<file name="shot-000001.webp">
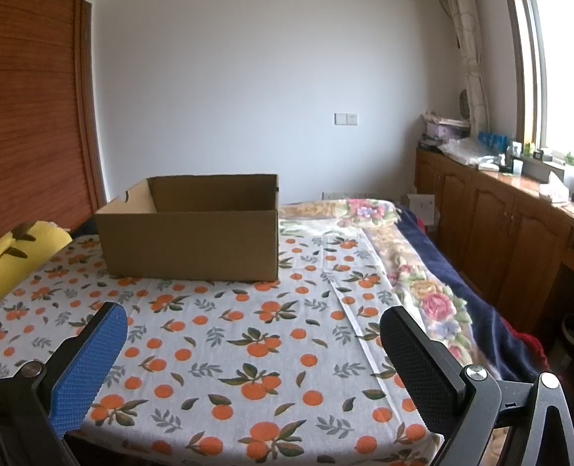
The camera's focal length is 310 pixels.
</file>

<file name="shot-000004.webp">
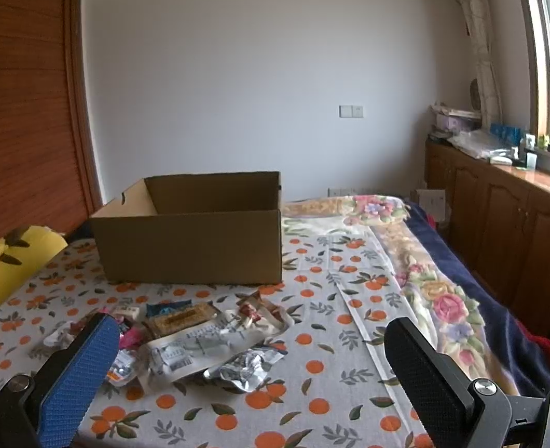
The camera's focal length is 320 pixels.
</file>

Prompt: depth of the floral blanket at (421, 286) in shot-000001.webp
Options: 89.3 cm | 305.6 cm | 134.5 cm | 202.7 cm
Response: 89.3 cm

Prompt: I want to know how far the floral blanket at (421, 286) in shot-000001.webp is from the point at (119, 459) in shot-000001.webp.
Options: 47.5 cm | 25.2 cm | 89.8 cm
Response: 89.8 cm

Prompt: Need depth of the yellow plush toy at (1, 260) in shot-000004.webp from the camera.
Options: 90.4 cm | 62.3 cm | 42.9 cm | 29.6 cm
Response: 62.3 cm

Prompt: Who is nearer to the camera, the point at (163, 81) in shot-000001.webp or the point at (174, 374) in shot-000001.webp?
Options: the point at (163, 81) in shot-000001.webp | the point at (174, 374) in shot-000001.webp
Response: the point at (174, 374) in shot-000001.webp

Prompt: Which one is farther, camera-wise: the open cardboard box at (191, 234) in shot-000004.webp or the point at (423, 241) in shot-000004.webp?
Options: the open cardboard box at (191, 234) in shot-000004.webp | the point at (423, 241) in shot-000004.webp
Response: the point at (423, 241) in shot-000004.webp

